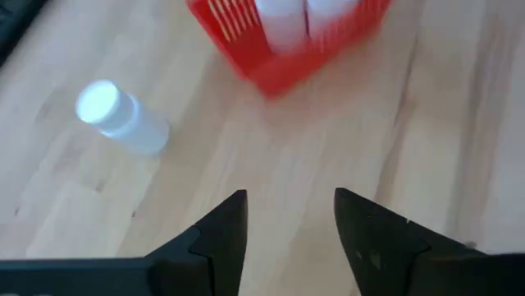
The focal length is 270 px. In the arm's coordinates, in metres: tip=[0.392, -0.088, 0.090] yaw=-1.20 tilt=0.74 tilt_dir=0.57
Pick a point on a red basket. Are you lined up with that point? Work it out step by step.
Red basket: at (226, 16)
Where the gripper would land, going straight down: (301, 223)
Error right in the image ≈ -0.060 m
Error up in the image ≈ 0.190 m
Image right, in the arm's axes = (cos(yaw), sin(yaw)) = (cos(-1.20), sin(-1.20)) = (0.362, -0.932)
Image up, in the arm's axes = (-sin(yaw), cos(yaw)) = (0.932, 0.362)
Move = error right × image right + error up × image up = -0.060 × (0.362, -0.932) + 0.190 × (0.932, 0.362) = (0.155, 0.125) m
New position = tip + move = (0.392, -0.088) + (0.155, 0.125) = (0.547, 0.037) m
Length of the move = √(0.155² + 0.125²) = 0.199 m
Lined up (within 0.02 m)? 0.199 ≥ 0.02, so no
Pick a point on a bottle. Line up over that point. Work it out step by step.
Bottle: at (110, 109)
Where the gripper would land, going straight down: (301, 223)
Error right in the image ≈ -0.131 m
Error up in the image ≈ 0.074 m
Image right, in the arm's axes = (cos(yaw), sin(yaw)) = (cos(-1.20), sin(-1.20)) = (0.362, -0.932)
Image up, in the arm's axes = (-sin(yaw), cos(yaw)) = (0.932, 0.362)
Move = error right × image right + error up × image up = -0.131 × (0.362, -0.932) + 0.074 × (0.932, 0.362) = (0.022, 0.149) m
New position = tip + move = (0.392, -0.088) + (0.022, 0.149) = (0.414, 0.061) m
Length of the move = √(0.022² + 0.149²) = 0.151 m
Lined up to begin with (within 0.02 m)? 0.151 ≥ 0.02, so no
